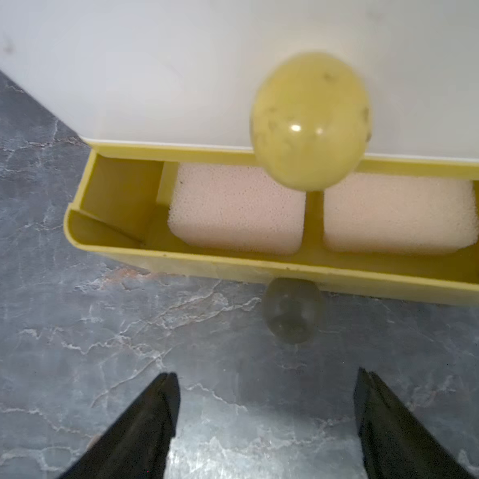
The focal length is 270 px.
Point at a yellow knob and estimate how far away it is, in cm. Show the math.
Pixel: (311, 117)
Endpoints: (251, 121), (371, 121)
Apparent span = 371 - 251 = 120 px
Actual span ≈ 2.6 cm
Depth = focal length * actual span / apparent span = 270 * 2.6 / 120 = 5.8 cm
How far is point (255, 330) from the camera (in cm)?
15.8
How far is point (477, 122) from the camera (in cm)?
7.2
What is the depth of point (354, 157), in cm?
6.0
